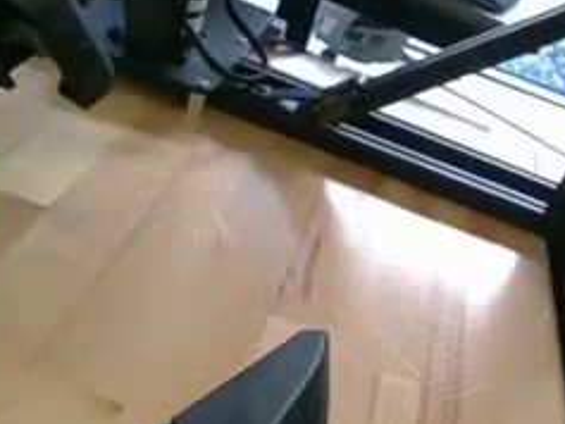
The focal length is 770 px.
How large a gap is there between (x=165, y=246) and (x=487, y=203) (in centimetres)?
28.7

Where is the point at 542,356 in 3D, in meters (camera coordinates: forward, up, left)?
(0.496, -0.096, -0.173)

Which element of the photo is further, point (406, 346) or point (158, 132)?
point (158, 132)

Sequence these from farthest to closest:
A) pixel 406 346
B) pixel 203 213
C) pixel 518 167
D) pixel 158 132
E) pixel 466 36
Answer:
pixel 466 36, pixel 518 167, pixel 158 132, pixel 203 213, pixel 406 346

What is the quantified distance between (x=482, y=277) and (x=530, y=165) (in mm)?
156

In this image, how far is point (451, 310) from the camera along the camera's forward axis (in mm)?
508

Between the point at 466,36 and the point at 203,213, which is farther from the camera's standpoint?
the point at 466,36

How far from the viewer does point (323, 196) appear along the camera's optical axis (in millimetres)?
578

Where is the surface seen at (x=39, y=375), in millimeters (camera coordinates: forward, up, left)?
(370, -76, 111)

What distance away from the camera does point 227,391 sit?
8.4 centimetres

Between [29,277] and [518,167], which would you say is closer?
[29,277]

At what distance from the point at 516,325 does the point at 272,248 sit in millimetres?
175

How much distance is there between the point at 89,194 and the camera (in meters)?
0.495

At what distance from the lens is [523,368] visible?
480 mm

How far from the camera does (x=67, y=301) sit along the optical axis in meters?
0.415

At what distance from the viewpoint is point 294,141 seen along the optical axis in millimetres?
635

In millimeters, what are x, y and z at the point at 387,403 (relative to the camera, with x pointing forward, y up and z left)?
(419, -106, -58)

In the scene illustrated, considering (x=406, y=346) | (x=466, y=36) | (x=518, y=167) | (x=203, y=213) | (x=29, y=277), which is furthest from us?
(x=466, y=36)

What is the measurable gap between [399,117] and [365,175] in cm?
7.2

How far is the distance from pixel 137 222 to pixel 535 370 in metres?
0.268

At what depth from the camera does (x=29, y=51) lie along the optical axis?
1.247ft

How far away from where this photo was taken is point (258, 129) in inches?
24.88

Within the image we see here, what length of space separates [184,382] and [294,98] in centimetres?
30.6
